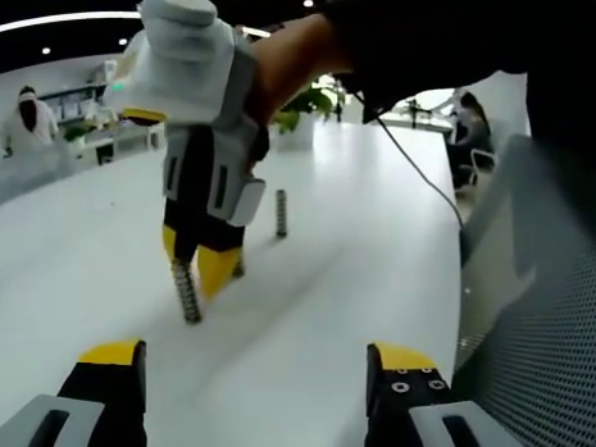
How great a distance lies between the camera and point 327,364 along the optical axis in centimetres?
17.2

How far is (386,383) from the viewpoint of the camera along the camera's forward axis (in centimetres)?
8.0

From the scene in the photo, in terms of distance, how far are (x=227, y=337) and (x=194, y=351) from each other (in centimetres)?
2.9

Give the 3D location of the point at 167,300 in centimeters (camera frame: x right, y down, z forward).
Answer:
(-12.1, 7.3, 22.6)

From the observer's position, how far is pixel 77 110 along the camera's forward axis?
322.6 centimetres

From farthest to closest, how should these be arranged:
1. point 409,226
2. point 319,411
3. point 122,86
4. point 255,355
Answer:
1. point 409,226
2. point 255,355
3. point 319,411
4. point 122,86

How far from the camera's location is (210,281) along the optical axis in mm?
185

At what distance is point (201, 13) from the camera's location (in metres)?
0.092

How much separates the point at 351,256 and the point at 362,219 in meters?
0.106

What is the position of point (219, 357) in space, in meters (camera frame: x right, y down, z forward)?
(-0.054, 0.098, 0.173)

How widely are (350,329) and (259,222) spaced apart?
225mm

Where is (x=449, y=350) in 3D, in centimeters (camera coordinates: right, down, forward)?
(12.2, 9.8, 17.3)

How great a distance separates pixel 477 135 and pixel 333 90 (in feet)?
7.653

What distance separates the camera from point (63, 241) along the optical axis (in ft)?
1.038

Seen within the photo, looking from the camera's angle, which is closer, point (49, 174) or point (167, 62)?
point (167, 62)

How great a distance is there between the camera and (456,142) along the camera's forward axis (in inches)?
101.09

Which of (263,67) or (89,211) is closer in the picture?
(263,67)

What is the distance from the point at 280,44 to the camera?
0.491ft

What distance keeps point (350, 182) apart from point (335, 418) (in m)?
0.484

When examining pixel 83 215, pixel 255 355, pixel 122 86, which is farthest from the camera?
pixel 83 215

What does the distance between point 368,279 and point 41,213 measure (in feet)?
2.308

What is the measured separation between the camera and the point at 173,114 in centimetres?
12.2

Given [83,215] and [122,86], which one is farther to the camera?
[83,215]
